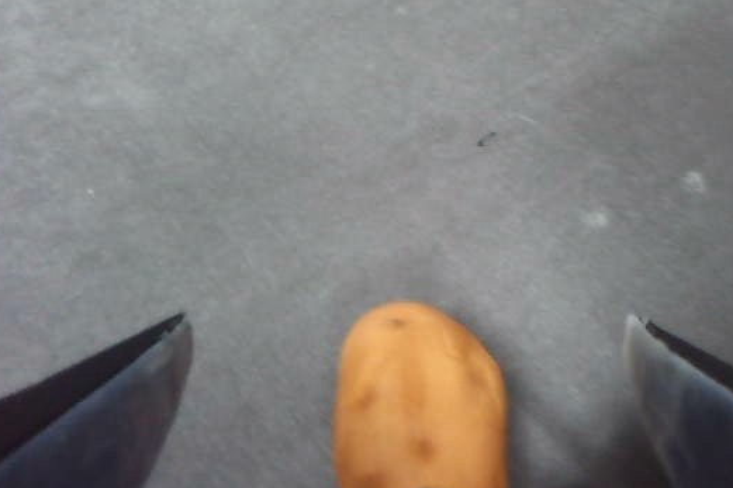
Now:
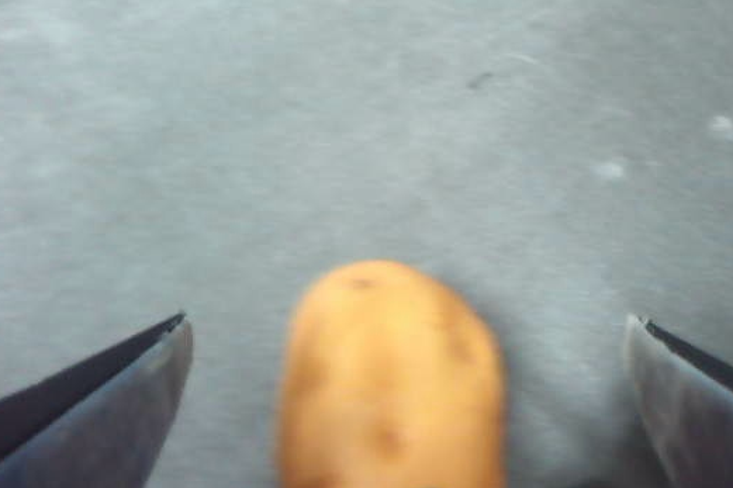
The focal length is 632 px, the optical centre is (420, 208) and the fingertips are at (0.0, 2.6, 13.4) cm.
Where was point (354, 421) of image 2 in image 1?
[395, 431]
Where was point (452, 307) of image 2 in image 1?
[466, 340]
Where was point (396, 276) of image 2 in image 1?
[422, 316]
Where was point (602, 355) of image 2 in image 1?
[589, 379]
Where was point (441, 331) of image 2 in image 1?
[458, 360]
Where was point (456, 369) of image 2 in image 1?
[471, 390]
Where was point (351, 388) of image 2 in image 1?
[392, 405]
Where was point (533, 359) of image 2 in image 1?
[532, 381]
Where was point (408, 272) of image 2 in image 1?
[431, 312]
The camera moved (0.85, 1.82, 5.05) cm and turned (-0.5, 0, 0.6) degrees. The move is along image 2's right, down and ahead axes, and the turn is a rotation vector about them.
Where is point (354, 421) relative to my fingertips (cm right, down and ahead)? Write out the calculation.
Same point in image 1: (395, 431)
Lens distortion: small
Corrected for the turn = (395, 431) rotated by (0.5, 0, -0.6) degrees = (397, 425)
Shift in x = 397 - 354 = 43 px
Pixels from centre = 397 - 420 = -23 px
Depth = (focal length · move right - pixels from centre · move ahead) / shift = (632 · 0.85 - (-23) · 5.05) / 43 = (537.2 - (-116.15)) / 43 = 653.35 / 43 = 15.2 cm
Right of the camera = (x - centre x) · depth / focal length = (354 - 420) · 15.2 / 632 = -1.6 cm
Down from the camera = (y - centre y) · depth / focal length = (421 - 208) · 15.2 / 632 = 5.1 cm
Offset = (right, down, depth) - fingertips = (-1.6, 5.1, 15.2) - (0.0, 2.6, 13.4) = (-1.6, 2.5, 1.8) cm
If I closed now, would that point be between the fingertips? no
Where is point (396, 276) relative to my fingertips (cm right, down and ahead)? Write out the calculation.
Same point in image 1: (422, 316)
Lens distortion: small
Corrected for the turn = (422, 316) rotated by (0.5, 0, -0.6) degrees = (423, 310)
Shift in y = 310 - 276 = 34 px
Pixels from centre = 310 - 208 = 102 px
Depth = (focal length · move down - pixels from centre · move ahead) / shift = (632 · 1.82 - 102 · 5.05) / 34 = (1150.24 - 515.1) / 34 = 635.14 / 34 = 18.7 cm
Right of the camera = (x - centre x) · depth / focal length = (396 - 420) · 18.7 / 632 = -0.7 cm
Down from the camera = (y - centre y) · depth / focal length = (276 - 208) · 18.7 / 632 = 2.0 cm
Offset = (right, down, depth) - fingertips = (-0.7, 2.0, 18.7) - (0.0, 2.6, 13.4) = (-0.7, -0.6, 5.3) cm
If I closed now, would that point be between the fingertips? no
